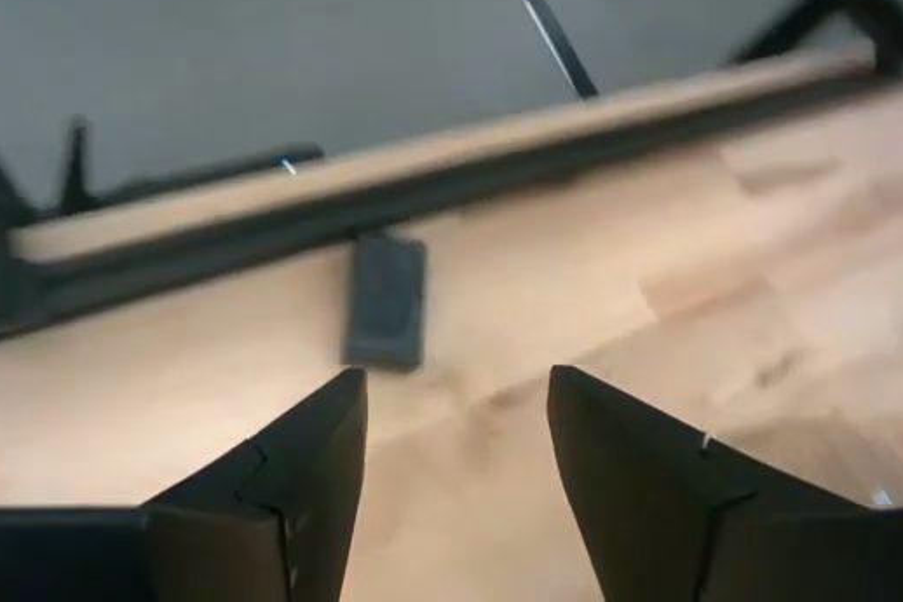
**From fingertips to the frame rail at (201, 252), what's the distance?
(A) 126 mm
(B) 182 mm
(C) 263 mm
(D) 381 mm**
B

